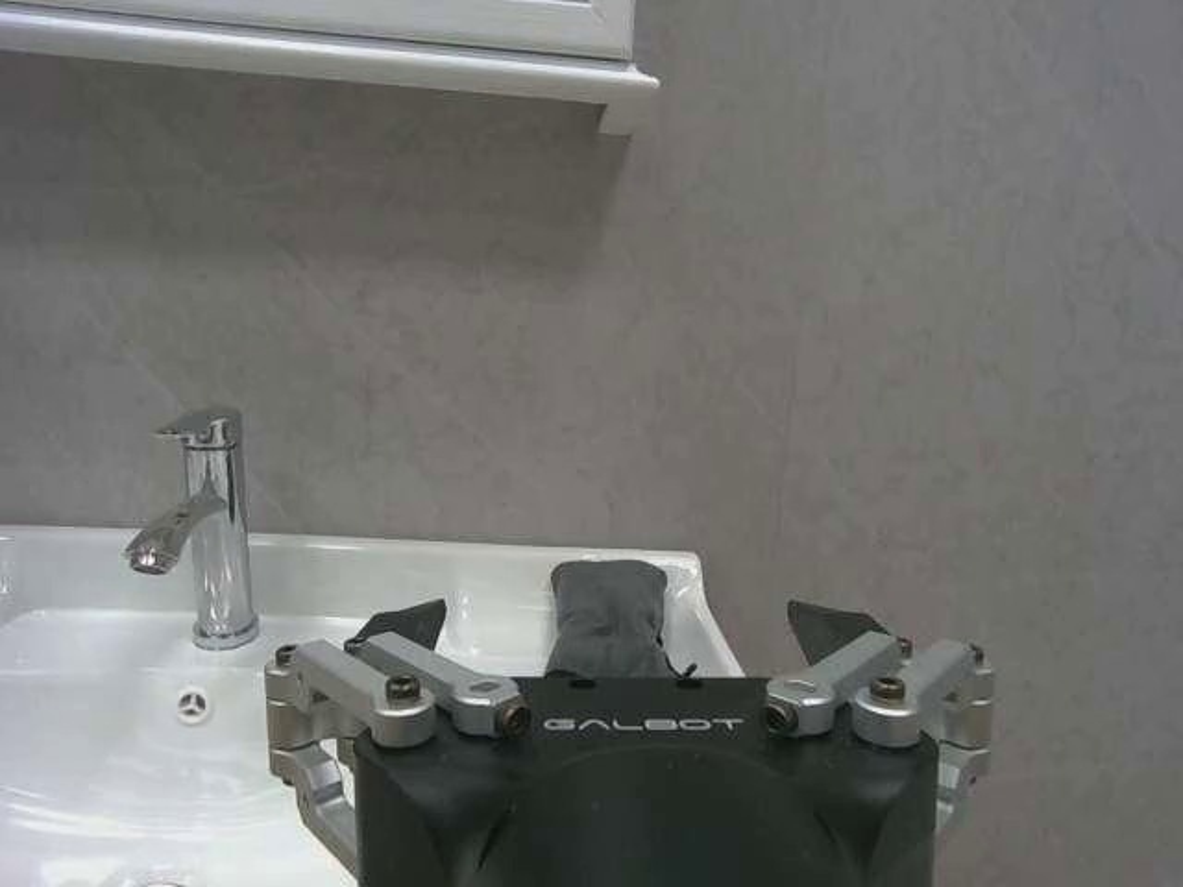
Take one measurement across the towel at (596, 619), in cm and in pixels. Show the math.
Actual size ≈ 8.5 cm
Edges: (555, 619), (664, 619)
Size in the image = 664 − 555 = 109 px
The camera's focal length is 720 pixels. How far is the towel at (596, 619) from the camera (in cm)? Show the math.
Depth = focal length × actual size ÷ size in the image = 720 × 8.5 ÷ 109 = 56.1 cm
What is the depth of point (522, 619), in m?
0.611
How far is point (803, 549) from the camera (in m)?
0.685
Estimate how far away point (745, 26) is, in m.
0.576
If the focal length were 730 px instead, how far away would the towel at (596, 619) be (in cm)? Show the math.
Depth = focal length × actual size ÷ size in the image = 730 × 8.5 ÷ 109 = 56.9 cm
